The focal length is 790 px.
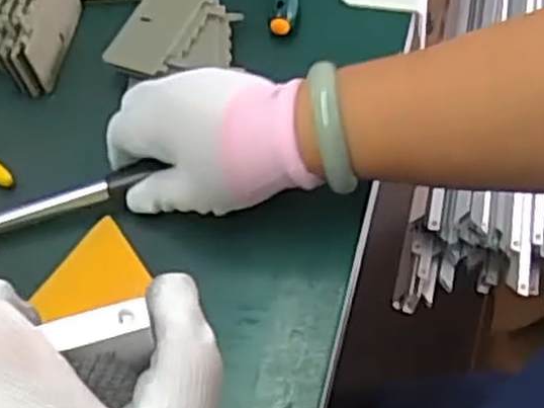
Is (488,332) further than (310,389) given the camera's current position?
Yes

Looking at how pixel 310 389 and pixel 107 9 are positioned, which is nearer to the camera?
pixel 310 389

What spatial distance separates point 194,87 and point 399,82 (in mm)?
125

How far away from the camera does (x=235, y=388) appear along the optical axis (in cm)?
43.4

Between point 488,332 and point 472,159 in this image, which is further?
point 488,332

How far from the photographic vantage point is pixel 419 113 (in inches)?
16.19

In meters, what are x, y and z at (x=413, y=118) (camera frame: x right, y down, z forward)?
(0.074, -0.044, 0.413)

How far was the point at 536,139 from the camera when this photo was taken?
404mm

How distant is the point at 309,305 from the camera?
0.456 metres

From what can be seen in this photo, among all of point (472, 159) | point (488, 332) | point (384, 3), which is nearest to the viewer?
point (472, 159)

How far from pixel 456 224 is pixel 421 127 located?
0.726ft

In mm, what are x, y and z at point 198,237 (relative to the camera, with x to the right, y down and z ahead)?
(-44, 21, 488)

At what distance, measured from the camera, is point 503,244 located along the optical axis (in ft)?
2.015

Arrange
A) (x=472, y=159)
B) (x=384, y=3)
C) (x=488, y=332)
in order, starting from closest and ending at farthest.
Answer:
(x=472, y=159), (x=384, y=3), (x=488, y=332)

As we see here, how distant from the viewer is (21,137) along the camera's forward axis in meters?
0.539

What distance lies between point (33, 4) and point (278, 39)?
160 mm

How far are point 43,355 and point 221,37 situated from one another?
0.375m

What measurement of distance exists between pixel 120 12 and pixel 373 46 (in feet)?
0.595

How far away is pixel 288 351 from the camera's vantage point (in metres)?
0.442

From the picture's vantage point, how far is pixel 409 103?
16.14 inches

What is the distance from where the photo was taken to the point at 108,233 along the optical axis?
1.614ft

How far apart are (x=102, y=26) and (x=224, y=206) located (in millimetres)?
204

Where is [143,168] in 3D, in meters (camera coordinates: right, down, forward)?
(-0.076, -0.021, 0.491)
